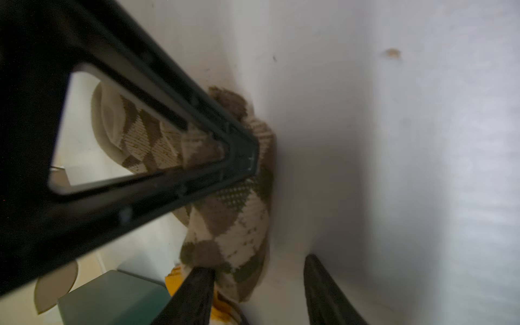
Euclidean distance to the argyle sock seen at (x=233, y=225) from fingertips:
0.03 m
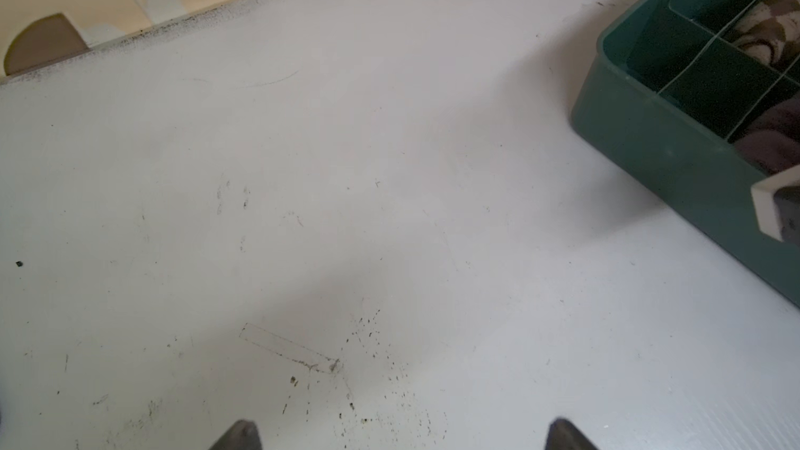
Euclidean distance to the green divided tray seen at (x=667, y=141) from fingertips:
0.31 m
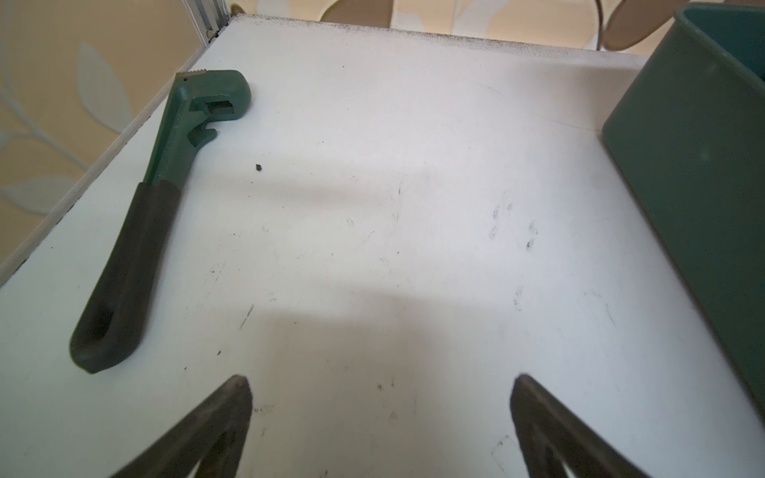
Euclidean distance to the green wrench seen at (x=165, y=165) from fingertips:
0.20 m
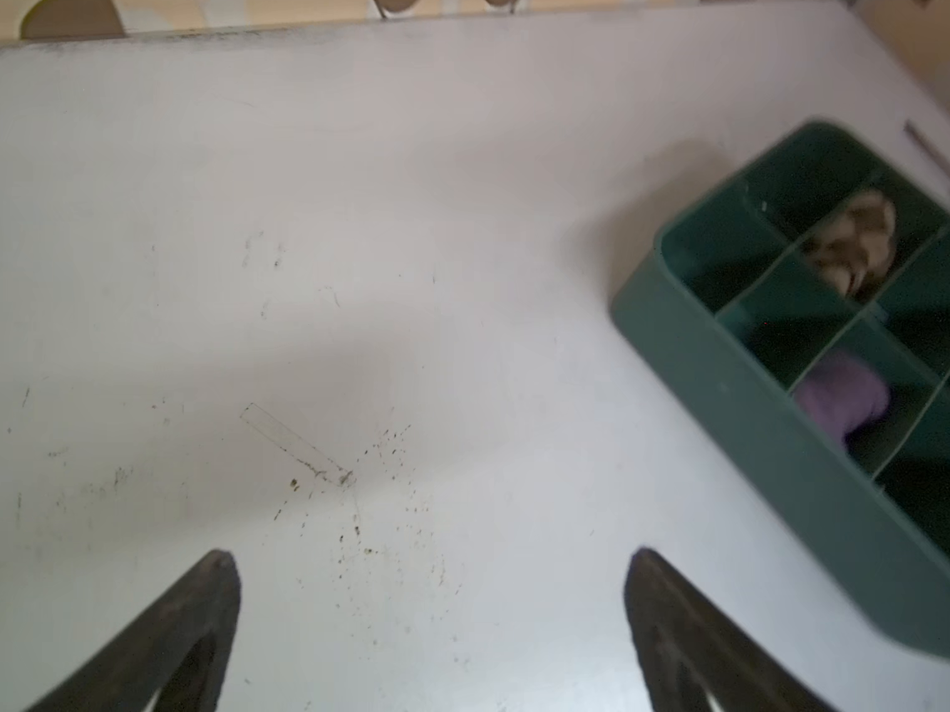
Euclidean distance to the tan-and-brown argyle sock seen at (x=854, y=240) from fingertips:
0.41 m
